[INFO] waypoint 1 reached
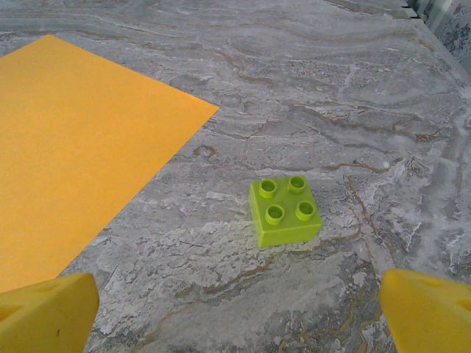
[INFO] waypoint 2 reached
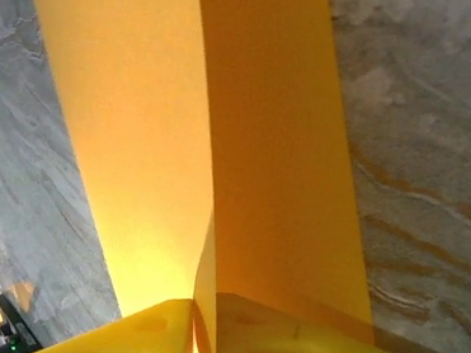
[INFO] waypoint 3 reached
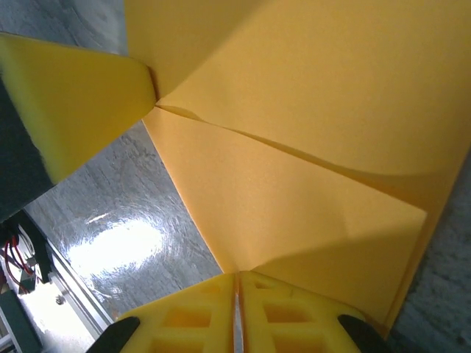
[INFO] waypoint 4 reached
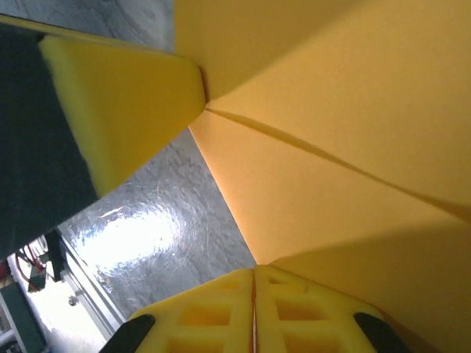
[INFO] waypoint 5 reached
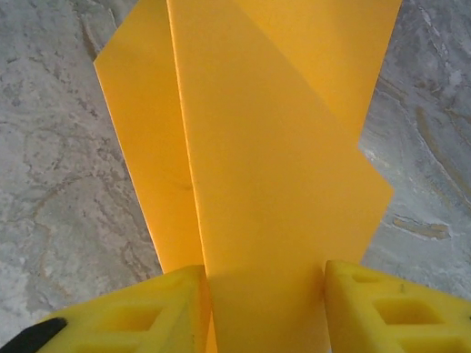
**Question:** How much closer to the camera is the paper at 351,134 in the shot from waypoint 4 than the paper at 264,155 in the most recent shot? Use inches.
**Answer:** 1.0 in

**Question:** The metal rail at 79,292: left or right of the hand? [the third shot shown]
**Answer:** left

